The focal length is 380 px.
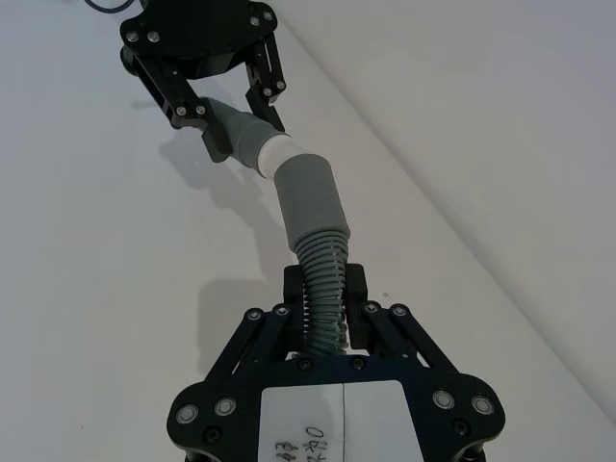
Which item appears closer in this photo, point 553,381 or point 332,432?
point 332,432

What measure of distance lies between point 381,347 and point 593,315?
1.094 ft

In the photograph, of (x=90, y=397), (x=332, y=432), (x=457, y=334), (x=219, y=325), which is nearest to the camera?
(x=332, y=432)

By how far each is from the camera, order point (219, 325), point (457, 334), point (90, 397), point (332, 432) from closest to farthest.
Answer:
point (332, 432), point (90, 397), point (219, 325), point (457, 334)

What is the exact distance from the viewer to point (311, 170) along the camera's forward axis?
0.174 meters

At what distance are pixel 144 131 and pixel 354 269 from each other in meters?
0.275

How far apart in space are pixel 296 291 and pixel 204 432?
6.7cm

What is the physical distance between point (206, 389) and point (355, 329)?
62 mm

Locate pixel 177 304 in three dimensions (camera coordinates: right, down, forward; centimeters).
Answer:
(-9.1, 5.1, 26.1)

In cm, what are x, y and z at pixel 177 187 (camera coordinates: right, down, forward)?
(-11.2, -3.7, 32.1)

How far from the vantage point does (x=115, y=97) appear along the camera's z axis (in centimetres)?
36.0

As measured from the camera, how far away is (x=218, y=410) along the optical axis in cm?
10.2

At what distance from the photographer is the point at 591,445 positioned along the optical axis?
0.302 m

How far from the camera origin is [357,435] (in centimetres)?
9.5

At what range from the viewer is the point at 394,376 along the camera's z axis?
11.1 centimetres

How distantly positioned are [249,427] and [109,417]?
154 millimetres

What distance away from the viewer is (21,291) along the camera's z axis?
0.764 feet

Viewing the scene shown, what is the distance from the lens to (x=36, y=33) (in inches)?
14.88

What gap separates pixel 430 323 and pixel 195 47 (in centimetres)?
27.0

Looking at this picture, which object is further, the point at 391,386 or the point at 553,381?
the point at 553,381

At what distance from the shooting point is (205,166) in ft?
1.131

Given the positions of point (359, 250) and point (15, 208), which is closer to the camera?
point (15, 208)

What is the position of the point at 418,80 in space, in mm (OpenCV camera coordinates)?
(129, -180, 450)
